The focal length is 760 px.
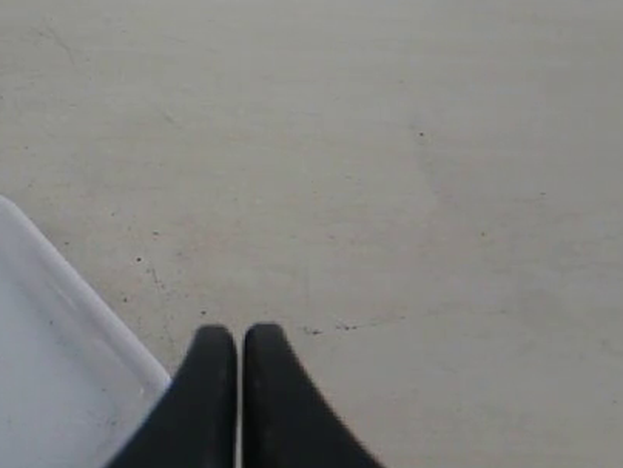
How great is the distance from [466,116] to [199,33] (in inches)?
8.36

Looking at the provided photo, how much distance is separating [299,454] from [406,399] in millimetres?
260

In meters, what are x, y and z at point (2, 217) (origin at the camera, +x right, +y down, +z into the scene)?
(-0.158, -0.008, 0.379)

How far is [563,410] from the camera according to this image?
0.34 meters

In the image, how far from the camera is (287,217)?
16.39 inches

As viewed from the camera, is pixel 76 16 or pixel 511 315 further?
pixel 76 16

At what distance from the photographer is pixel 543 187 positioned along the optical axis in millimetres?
460

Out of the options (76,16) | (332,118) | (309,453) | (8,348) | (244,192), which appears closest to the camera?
(309,453)

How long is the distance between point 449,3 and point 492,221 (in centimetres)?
29.3

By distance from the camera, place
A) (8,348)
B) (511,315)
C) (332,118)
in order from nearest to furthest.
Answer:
(8,348) → (511,315) → (332,118)

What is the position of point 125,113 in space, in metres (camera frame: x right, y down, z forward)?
(-0.120, -0.077, 0.478)

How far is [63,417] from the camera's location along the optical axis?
30.8cm

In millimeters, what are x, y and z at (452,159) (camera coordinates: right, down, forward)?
(86, -46, 472)

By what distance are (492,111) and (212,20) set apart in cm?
22.9

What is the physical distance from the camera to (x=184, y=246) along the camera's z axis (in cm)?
39.0

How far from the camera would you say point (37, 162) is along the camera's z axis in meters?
0.43

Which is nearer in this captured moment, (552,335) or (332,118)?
(552,335)

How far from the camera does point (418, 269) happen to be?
15.56 inches

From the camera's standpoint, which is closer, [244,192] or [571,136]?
[244,192]

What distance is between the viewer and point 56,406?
31.1 cm

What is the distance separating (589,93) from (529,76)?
42 mm

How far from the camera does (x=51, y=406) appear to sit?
0.31 meters

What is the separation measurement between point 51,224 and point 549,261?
261 mm
